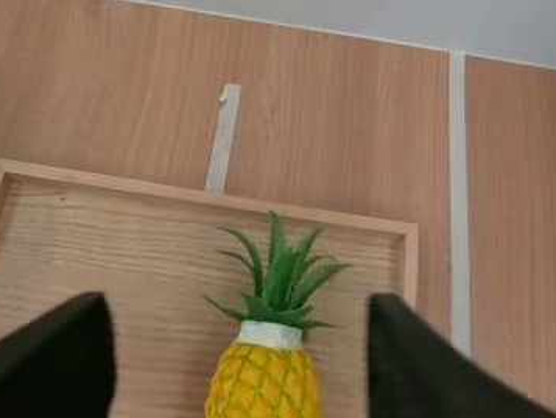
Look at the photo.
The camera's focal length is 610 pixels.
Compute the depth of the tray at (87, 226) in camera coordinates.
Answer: 37.4 centimetres
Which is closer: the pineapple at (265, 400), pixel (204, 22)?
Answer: the pineapple at (265, 400)
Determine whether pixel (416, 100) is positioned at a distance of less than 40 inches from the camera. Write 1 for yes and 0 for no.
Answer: 1
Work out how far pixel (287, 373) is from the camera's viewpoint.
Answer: 30.0 centimetres
